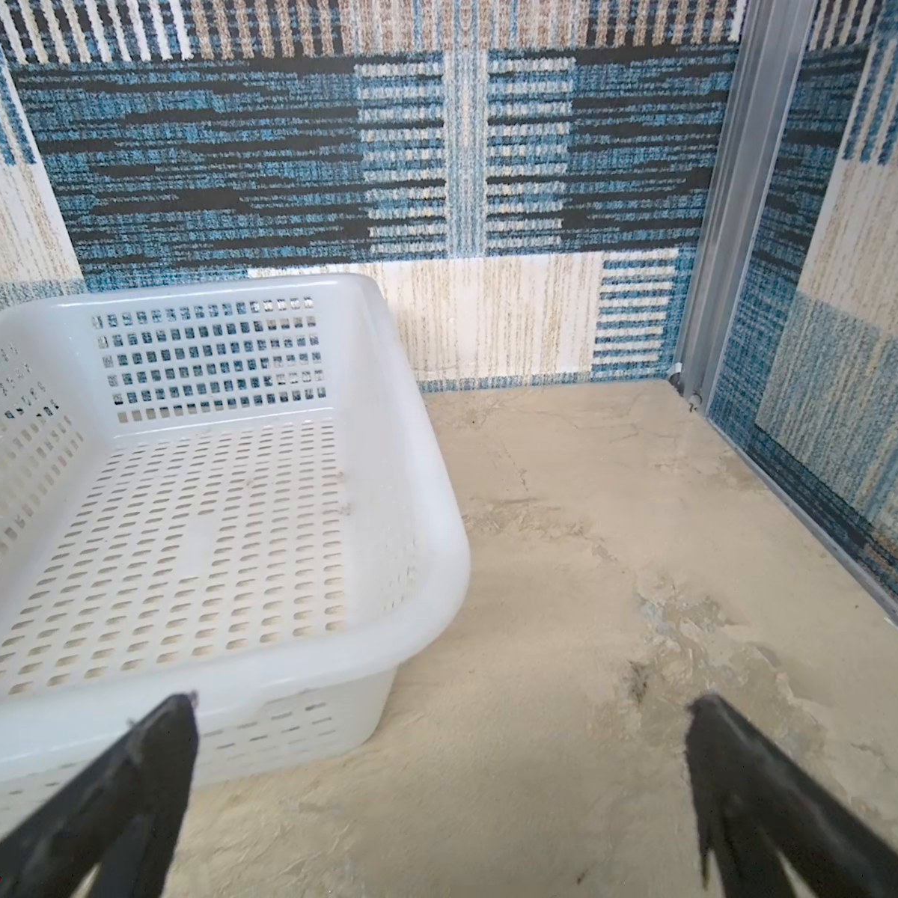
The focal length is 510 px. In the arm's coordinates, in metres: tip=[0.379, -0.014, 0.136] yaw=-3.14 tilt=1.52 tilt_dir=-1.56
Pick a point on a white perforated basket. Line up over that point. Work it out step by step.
White perforated basket: pixel (432, 497)
Going straight down, the gripper lands: below the picture
Error right in the picture ≈ -0.006 m
Error up in the picture ≈ 0.101 m
Picture right, in the arm's axes = (cos(yaw), sin(yaw)) = (cos(-3.14), sin(-3.14)) = (-1.000, -0.002)
Picture up, in the arm's axes = (-sin(yaw), cos(yaw)) = (0.002, -1.000)
Move = error right * picture right + error up * picture up = -0.006 * (-1.000, -0.002) + 0.101 * (0.002, -1.000) = (0.006, -0.101) m
Target = tip + move = (0.379, -0.014) + (0.006, -0.101) = (0.385, -0.115) m
Distance to move = sqrt(0.006^2 + (-0.101)^2) = 0.101 m
Lined up already (within 0.02 m)? 0.101 >= 0.02, so no
